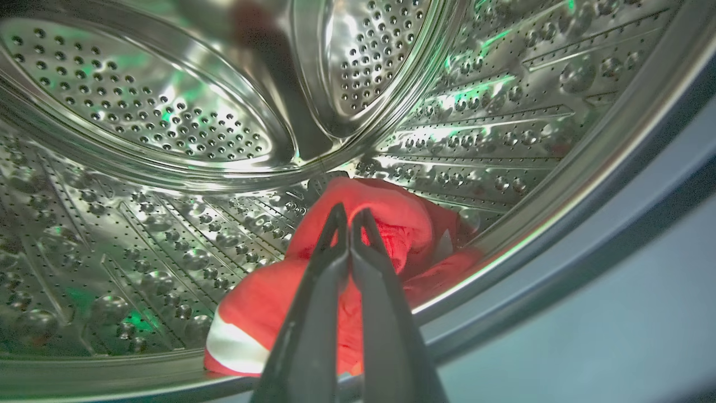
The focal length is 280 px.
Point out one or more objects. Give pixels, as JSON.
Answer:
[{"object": "red garment", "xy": [403, 212]}]

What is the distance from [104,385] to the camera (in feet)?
0.42
